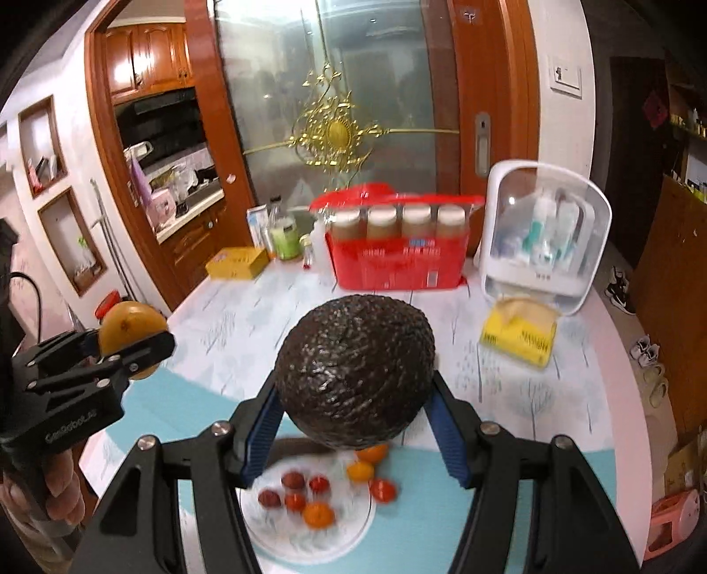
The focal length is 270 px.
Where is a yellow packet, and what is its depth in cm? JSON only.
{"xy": [519, 338], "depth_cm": 38.9}
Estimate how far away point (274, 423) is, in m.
0.092
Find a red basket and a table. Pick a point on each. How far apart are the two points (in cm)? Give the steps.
Red basket: at (398, 265), depth ≈ 54.2 cm
Table: at (247, 318), depth ≈ 59.5 cm
Gap across the image ≈ 35.7 cm
Depth gap = 59.5 − 54.2 = 5.3 cm
Straight-line distance = √(gap across the image² + depth gap²) = √(35.7² + 5.3²) = 36.1 cm
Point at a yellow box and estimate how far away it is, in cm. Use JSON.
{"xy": [238, 262], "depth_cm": 71.3}
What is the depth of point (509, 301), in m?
0.394
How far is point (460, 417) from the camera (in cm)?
7.9
